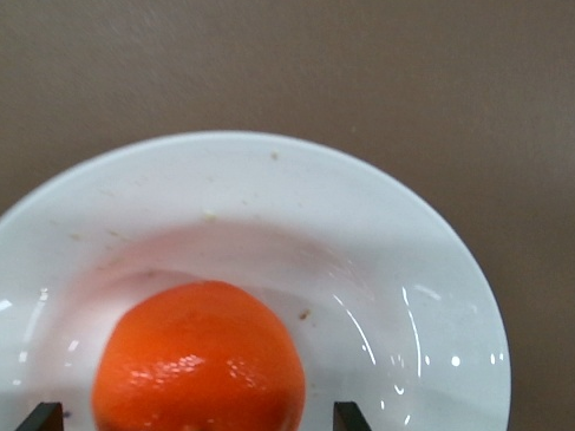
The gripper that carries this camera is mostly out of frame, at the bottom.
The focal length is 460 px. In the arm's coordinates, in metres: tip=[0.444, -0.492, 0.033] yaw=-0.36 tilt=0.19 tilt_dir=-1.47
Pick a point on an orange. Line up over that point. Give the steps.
Orange: at (200, 390)
Going straight down, the gripper lands at: (199, 411)
Error right in the picture: about 0.000 m
Error up in the picture: about 0.022 m
Picture right, in the arm's axes = (cos(yaw), sin(yaw)) = (cos(-0.36), sin(-0.36)) = (0.936, -0.352)
Picture up, in the arm's axes = (-sin(yaw), cos(yaw)) = (0.352, 0.936)
Move = error right * picture right + error up * picture up = 0.000 * (0.936, -0.352) + 0.022 * (0.352, 0.936) = (0.008, 0.021) m
Goal = tip + move = (0.444, -0.492) + (0.008, 0.021) = (0.452, -0.471) m
Distance to move = sqrt(0.008^2 + 0.021^2) = 0.022 m
Lined up before the move (within 0.02 m)? 0.022 >= 0.02, so no
